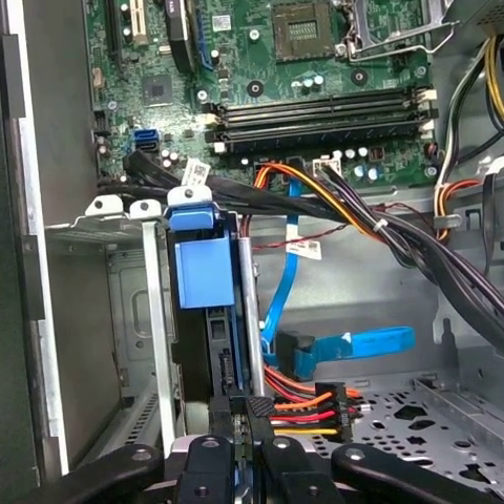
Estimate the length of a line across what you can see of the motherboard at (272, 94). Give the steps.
True size ≈ 23.9 cm
Opposite edges: (92, 94), (435, 94)
Size in pixels = 435 - 92 = 343 px
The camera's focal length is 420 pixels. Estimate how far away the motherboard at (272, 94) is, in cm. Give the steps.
Distance = focal length · true size / size in pixels = 420 · 23.9 / 343 = 29.3 cm
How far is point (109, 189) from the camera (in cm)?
26.9
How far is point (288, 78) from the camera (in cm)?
30.1
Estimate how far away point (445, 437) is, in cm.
22.8
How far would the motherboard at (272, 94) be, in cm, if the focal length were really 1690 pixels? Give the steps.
Distance = focal length · true size / size in pixels = 1690 · 23.9 / 343 = 117.8 cm
